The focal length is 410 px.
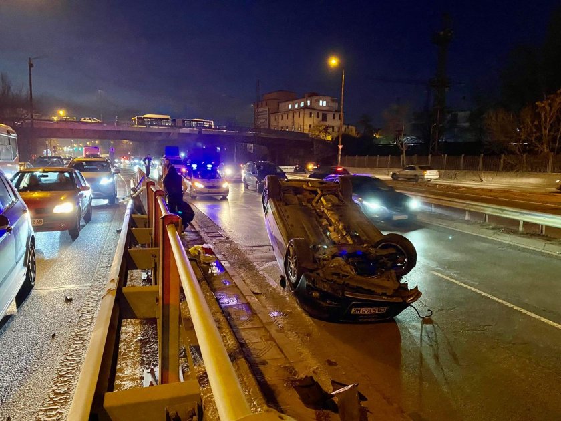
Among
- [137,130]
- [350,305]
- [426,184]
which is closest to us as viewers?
[350,305]

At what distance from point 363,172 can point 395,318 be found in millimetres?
47334

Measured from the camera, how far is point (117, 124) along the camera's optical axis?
194 ft

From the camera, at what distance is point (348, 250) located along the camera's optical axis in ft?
20.0

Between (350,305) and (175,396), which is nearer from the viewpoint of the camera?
(175,396)

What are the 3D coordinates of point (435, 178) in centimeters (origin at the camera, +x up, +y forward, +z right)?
(286, 3597, 1369)

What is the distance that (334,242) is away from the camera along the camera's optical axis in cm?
699

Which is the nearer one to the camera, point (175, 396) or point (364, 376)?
point (175, 396)

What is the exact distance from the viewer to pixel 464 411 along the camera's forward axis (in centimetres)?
373

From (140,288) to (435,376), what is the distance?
3169 millimetres

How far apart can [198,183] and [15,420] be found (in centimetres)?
1617

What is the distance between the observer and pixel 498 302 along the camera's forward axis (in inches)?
251

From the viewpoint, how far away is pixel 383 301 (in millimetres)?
5215

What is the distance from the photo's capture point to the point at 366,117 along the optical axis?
79062 mm

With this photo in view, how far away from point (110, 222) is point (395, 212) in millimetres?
8674

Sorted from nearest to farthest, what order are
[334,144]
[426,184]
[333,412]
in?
[333,412]
[426,184]
[334,144]

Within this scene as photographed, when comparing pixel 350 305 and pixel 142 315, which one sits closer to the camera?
pixel 142 315

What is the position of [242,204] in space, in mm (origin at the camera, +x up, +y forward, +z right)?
(282, 18156, -1680)

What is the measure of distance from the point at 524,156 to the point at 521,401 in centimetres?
3736

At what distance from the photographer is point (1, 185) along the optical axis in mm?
6172

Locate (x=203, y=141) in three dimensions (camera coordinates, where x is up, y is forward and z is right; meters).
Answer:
(11.84, 69.88, -13.21)

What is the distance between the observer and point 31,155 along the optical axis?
52.3 m

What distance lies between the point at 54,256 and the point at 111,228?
3.02m
